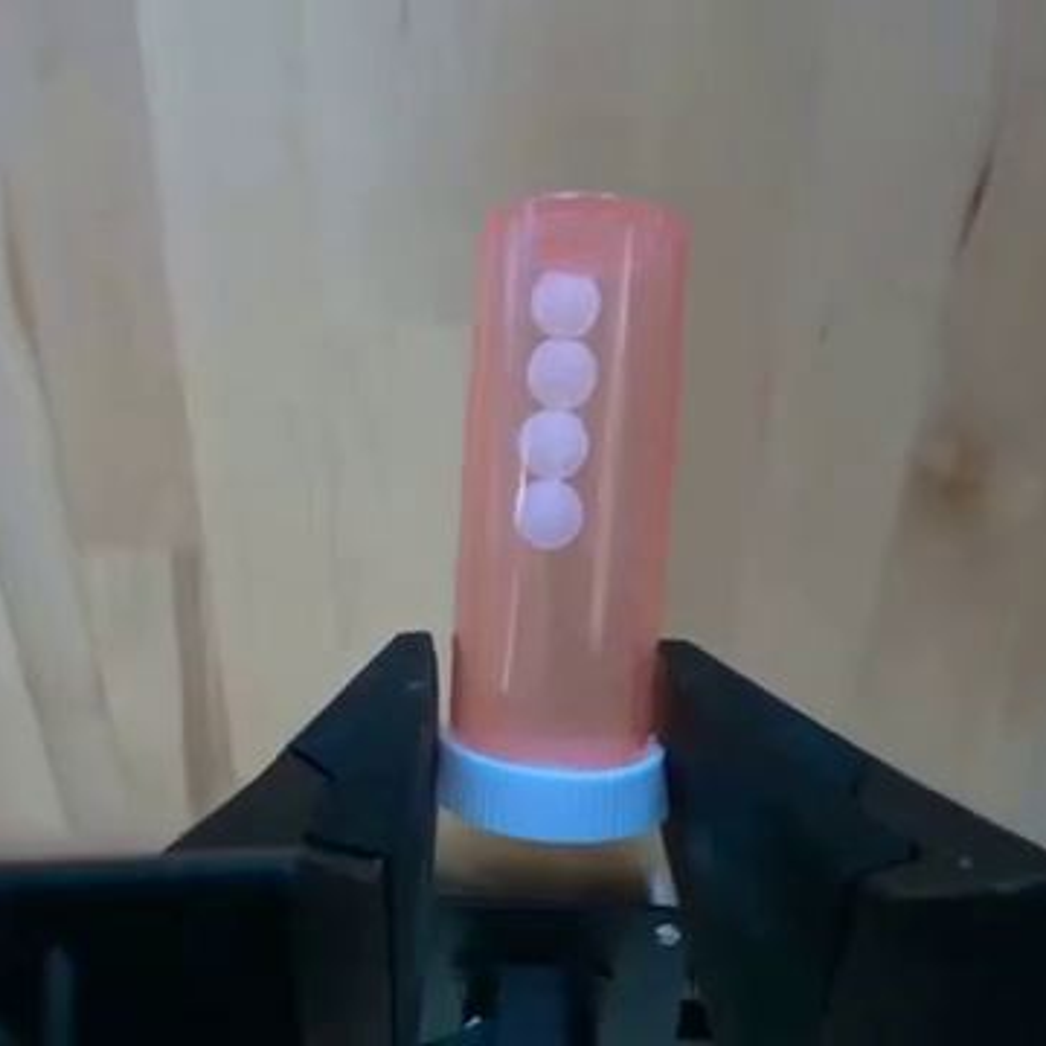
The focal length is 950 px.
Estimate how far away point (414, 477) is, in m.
0.312
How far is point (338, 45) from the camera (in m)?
0.257
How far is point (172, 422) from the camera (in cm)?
31.0
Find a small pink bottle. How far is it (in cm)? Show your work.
Location: (573, 387)
Opposite edges: (548, 841), (577, 193)
Size in the image = sqrt((577 - 548)**2 + (841 - 193)**2) = 649 px
Actual size ~ 6.5 cm
Distance = focal length * actual size / size in the image = 950 * 6.5 / 649 = 9.5 cm
